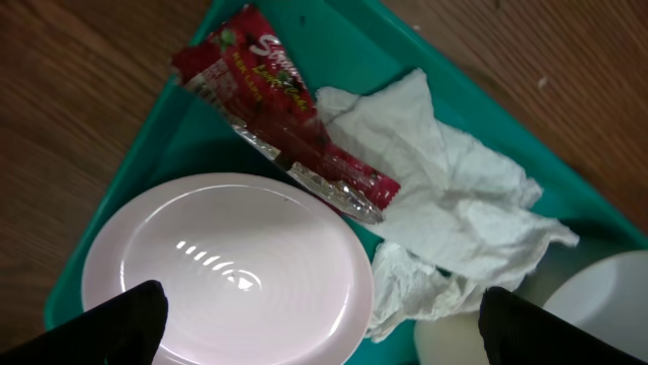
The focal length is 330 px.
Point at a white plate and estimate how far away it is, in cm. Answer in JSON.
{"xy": [253, 254], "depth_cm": 22.4}
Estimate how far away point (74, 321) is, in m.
0.067
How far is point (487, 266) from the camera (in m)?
0.210
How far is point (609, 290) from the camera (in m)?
0.251
